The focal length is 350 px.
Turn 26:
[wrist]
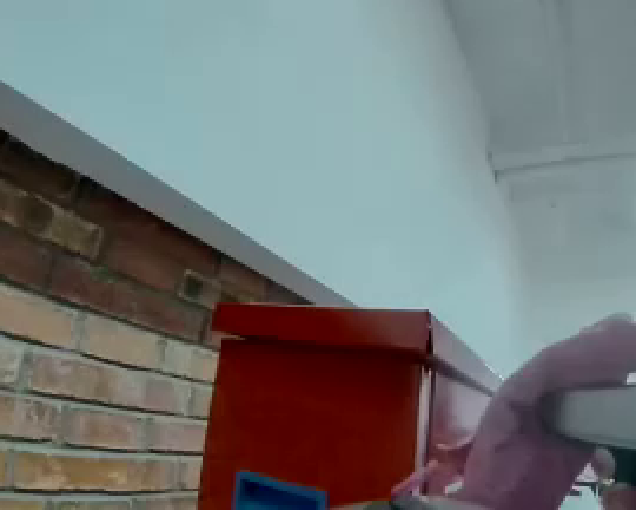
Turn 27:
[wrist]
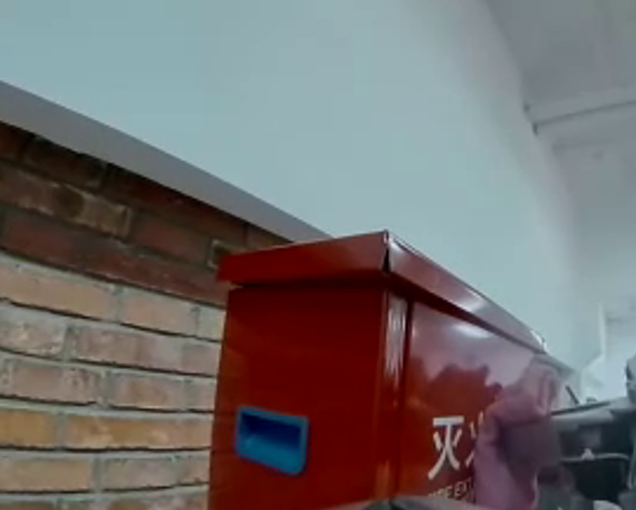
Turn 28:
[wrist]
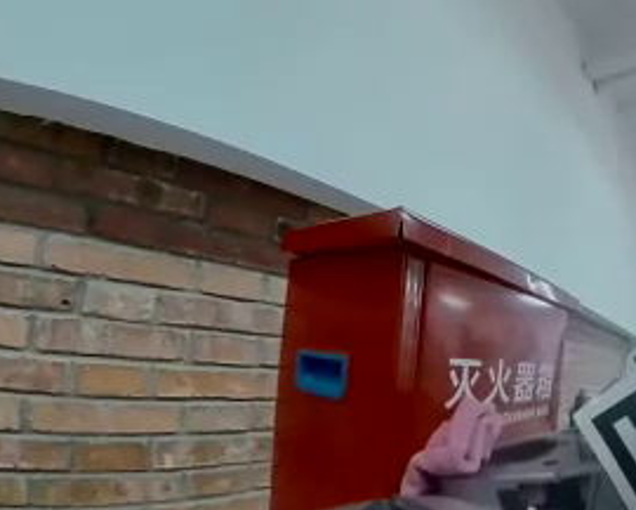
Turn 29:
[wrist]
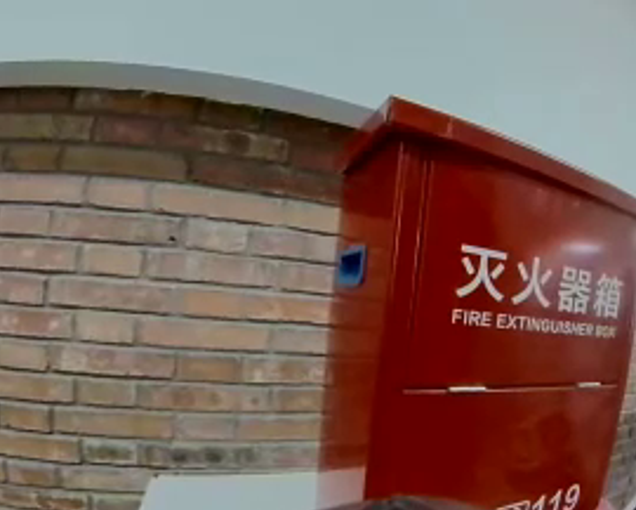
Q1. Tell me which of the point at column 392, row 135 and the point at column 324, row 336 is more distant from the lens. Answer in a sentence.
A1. Between the point at column 392, row 135 and the point at column 324, row 336, the object deeper in the scene is the point at column 324, row 336.

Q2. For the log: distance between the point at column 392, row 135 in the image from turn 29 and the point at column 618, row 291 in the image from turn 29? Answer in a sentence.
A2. The Euclidean distance from the point at column 392, row 135 in the image from turn 29 to the point at column 618, row 291 in the image from turn 29 measures 29.6 centimetres.

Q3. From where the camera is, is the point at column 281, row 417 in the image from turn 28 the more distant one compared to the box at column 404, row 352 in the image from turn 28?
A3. yes

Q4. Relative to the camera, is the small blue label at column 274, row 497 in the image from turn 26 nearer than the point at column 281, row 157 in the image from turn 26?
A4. yes

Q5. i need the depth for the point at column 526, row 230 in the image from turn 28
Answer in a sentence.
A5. The estimated depth of the point at column 526, row 230 in the image from turn 28 from the camera is 98.1 centimetres.

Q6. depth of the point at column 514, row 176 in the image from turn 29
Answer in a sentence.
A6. The distance between the lens and the point at column 514, row 176 in the image from turn 29 is 28.3 centimetres.

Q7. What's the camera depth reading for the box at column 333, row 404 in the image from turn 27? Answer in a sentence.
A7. From the lens, the box at column 333, row 404 in the image from turn 27 is about 19.6 centimetres away.

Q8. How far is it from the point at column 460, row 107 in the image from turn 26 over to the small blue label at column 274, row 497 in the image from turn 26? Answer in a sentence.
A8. A string stretched from the point at column 460, row 107 in the image from turn 26 to the small blue label at column 274, row 497 in the image from turn 26 would measure 181.7 centimetres.

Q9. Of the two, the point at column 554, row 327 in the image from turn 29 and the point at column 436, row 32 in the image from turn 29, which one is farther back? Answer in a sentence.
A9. Ranking the point at column 554, row 327 in the image from turn 29 and the point at column 436, row 32 in the image from turn 29 by depth, the farther comes out as the point at column 436, row 32 in the image from turn 29.

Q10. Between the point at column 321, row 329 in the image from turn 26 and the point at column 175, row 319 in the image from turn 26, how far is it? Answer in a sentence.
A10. In the real scene, the point at column 175, row 319 in the image from turn 26 and the point at column 321, row 329 in the image from turn 26 are separated by 39.4 centimetres, point to point.

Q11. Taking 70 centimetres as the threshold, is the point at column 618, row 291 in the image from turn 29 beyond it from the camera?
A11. no

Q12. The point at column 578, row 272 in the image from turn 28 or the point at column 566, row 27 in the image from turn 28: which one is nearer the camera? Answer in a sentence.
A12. Of the point at column 578, row 272 in the image from turn 28 and the point at column 566, row 27 in the image from turn 28, nearest the camera position is the point at column 578, row 272 in the image from turn 28.

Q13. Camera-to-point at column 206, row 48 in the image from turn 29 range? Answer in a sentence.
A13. The distance from the camera to the point at column 206, row 48 in the image from turn 29 is 53.1 centimetres.

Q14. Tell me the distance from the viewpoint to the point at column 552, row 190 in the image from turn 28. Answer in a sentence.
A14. The distance from the camera to the point at column 552, row 190 in the image from turn 28 comes out to 113.5 centimetres.

